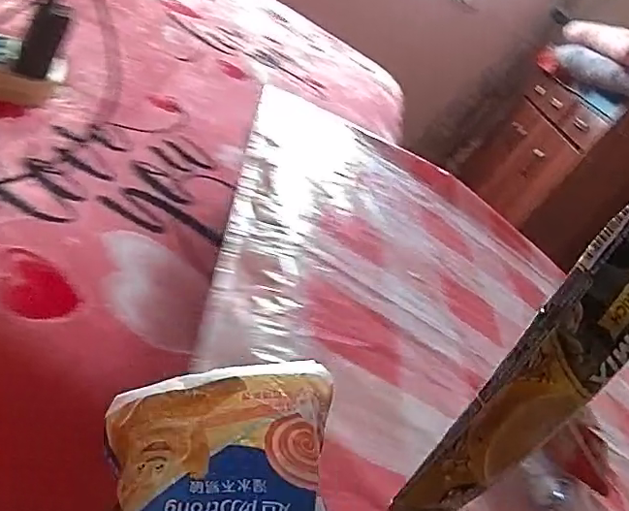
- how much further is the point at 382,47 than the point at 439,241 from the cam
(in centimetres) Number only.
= 217.5
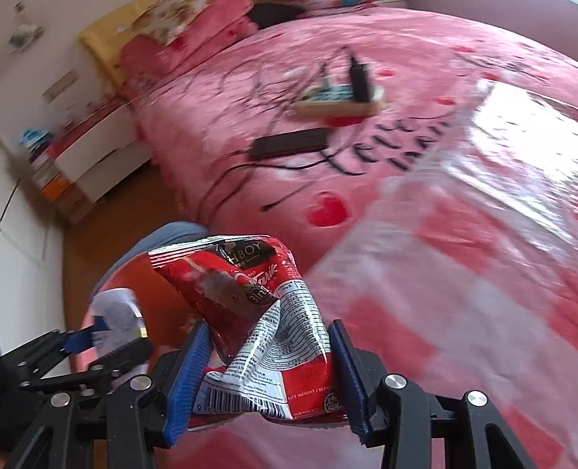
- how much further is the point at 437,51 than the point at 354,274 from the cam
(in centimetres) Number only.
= 47.0
